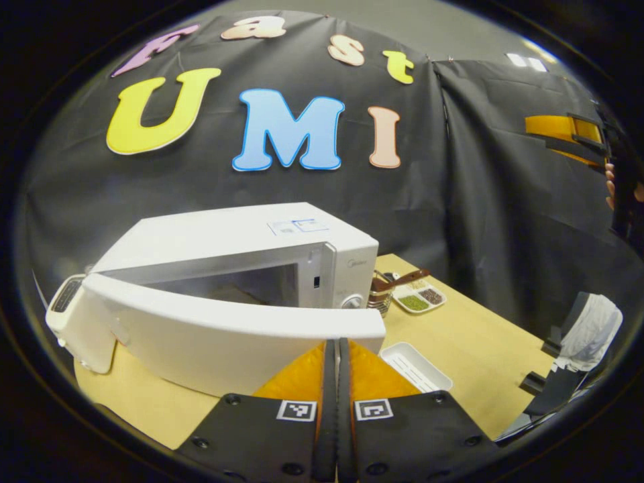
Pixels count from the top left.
white rectangular tray pixel: <416, 365>
the white microwave door at <222, 335> distance from lens: 12.7 cm.
camera range to the white box-shaped microwave oven at <229, 241>: 29.2 cm.
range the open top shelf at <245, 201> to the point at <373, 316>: Not visible.
